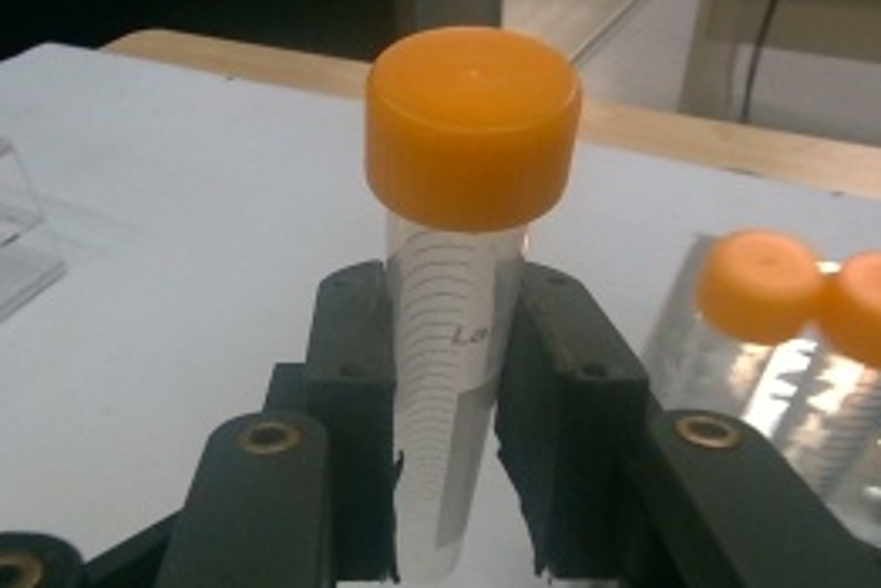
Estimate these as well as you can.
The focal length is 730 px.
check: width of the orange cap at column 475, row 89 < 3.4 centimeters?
yes
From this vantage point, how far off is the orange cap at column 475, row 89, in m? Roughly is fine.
about 0.06 meters
